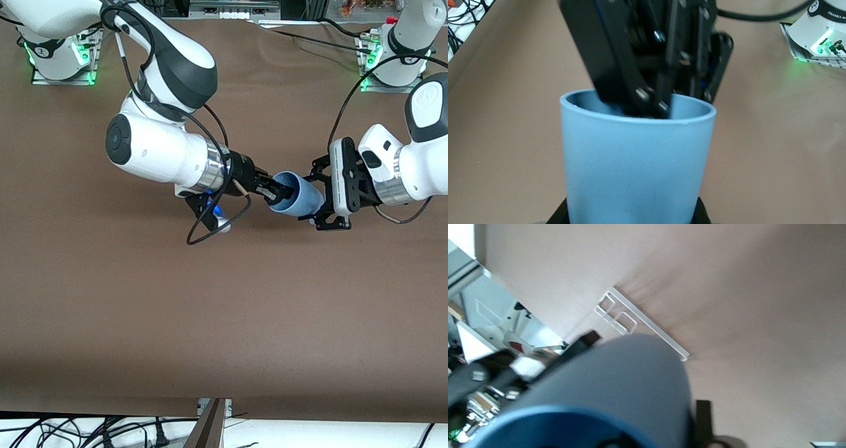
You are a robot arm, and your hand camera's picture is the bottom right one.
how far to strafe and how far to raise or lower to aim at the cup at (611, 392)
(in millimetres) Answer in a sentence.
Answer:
Jog 19 mm to the left and 29 mm up.
